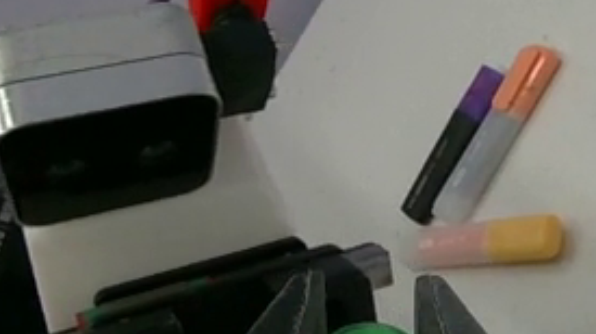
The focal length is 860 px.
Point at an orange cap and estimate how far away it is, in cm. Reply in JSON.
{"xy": [532, 72], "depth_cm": 49.2}
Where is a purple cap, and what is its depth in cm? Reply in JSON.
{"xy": [475, 105], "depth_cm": 51.8}
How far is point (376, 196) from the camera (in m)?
0.580
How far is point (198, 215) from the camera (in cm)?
19.3
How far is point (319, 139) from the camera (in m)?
0.664
